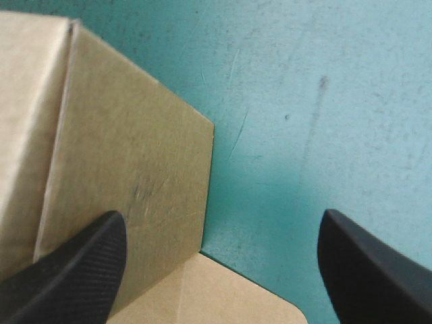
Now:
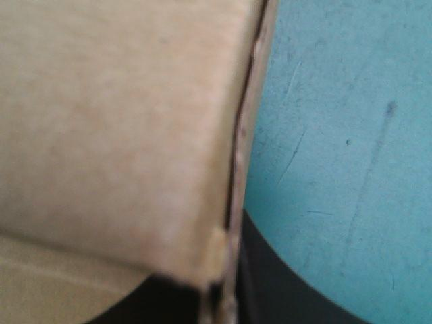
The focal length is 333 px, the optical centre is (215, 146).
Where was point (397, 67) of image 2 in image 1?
[326, 45]
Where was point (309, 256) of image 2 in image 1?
[260, 225]
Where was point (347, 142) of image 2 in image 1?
[286, 117]
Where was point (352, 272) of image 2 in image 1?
[300, 237]
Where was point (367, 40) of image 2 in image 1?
[297, 24]
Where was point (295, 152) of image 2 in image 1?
[241, 130]
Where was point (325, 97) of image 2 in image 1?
[263, 79]
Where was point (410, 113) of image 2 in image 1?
[341, 85]
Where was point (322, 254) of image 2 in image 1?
[272, 222]
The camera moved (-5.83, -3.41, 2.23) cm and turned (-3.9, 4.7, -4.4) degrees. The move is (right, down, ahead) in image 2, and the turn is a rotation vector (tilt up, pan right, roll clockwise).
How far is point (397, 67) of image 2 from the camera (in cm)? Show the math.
Match in image 1: (326, 45)
Lens distortion: small
With the camera's turn undone = (326, 45) rotated by (3.9, -4.7, 4.4) degrees = (307, 30)
Shift in x = 307 − 397 = -90 px
Pixels from centre = 307 − 215 = 92 px
Depth = (focal length × move right − pixels from centre × move ahead) / shift = (333 × (-5.83) − 92 × 2.23) / (-90) = (-1941.39 − 205.16) / (-90) = -2146.55 / (-90) = 23.9 cm
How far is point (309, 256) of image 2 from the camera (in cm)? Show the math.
Match in image 1: (260, 225)
Lens distortion: small
With the camera's turn undone = (260, 225) rotated by (3.9, -4.7, 4.4) degrees = (227, 203)
Shift in x = 227 − 309 = -82 px
Pixels from centre = 227 − 215 = 12 px
Depth = (focal length × move right − pixels from centre × move ahead) / shift = (333 × (-5.83) − 12 × 2.23) / (-82) = (-1941.39 − 26.76) / (-82) = -1968.15 / (-82) = 24.0 cm
